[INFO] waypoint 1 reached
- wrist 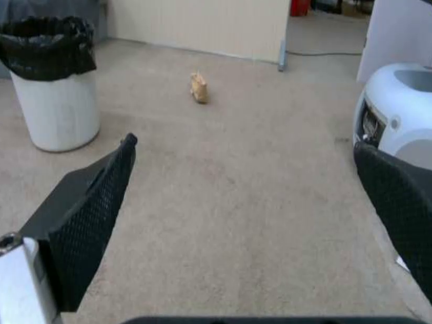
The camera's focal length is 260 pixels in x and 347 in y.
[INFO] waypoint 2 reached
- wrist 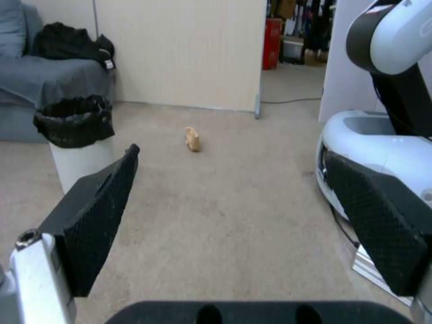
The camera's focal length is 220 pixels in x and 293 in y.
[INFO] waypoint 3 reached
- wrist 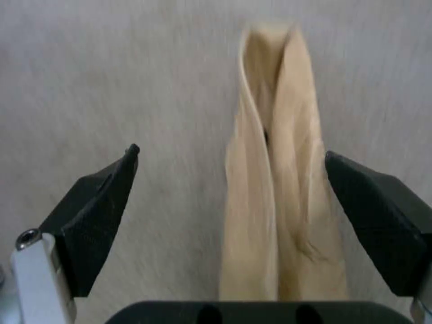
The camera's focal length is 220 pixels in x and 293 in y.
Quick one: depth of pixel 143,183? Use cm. 17.9
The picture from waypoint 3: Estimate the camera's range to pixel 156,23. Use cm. 21.0
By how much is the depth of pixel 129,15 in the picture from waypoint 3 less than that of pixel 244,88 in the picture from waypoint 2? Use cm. 152.6
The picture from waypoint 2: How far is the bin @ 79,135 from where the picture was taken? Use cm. 73.7
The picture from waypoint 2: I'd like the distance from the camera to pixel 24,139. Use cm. 121.6
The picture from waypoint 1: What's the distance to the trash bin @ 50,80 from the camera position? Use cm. 69.6
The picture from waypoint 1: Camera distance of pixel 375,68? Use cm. 146.3
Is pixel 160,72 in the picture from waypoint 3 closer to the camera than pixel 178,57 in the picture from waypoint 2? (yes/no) Yes.
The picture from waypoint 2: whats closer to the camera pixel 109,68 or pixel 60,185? pixel 60,185
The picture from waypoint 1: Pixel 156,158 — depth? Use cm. 80.0
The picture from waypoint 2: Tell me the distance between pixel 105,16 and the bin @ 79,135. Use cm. 132.4
